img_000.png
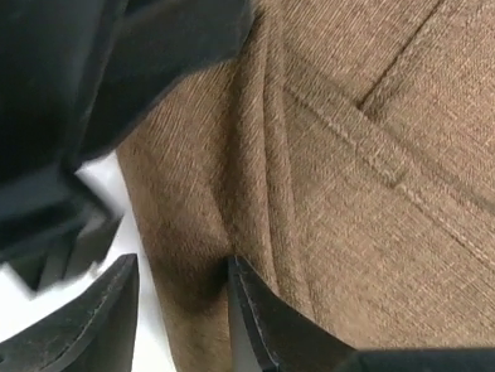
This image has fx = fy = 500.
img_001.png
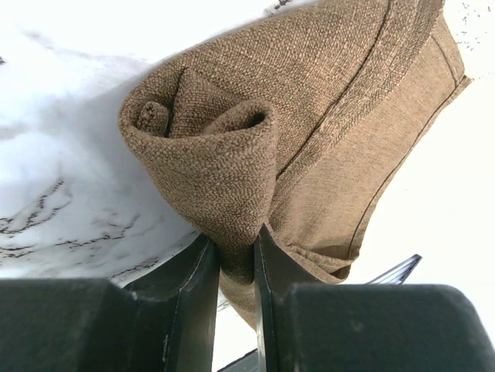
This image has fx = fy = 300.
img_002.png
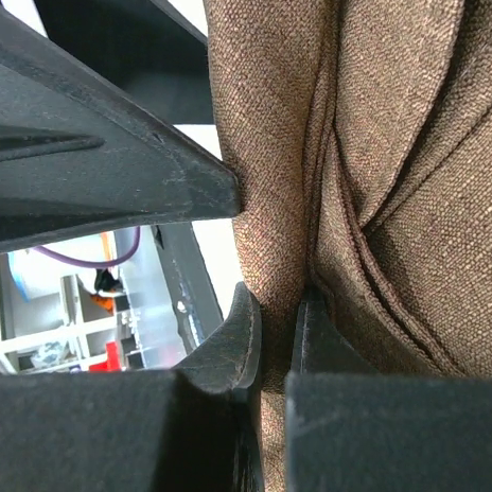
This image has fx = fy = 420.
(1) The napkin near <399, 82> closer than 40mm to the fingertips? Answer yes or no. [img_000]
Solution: No.
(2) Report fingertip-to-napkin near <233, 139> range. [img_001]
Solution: 70mm.
